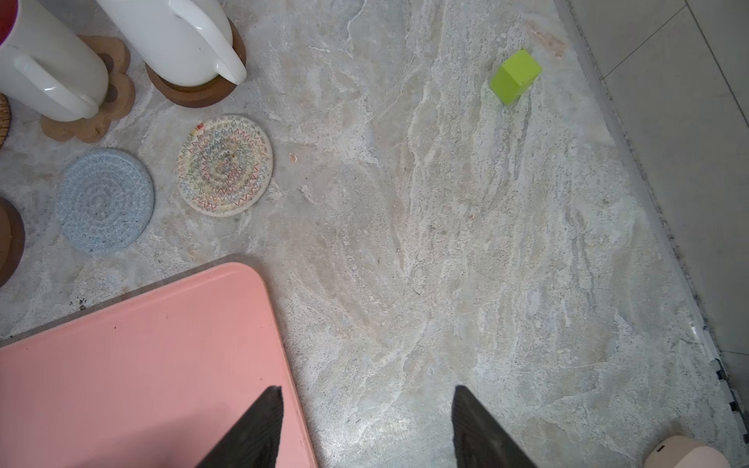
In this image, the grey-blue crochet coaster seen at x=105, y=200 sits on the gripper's left.
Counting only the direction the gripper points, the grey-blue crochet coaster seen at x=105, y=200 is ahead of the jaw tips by 215 millimeters.
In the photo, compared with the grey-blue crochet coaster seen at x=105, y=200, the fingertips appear lower.
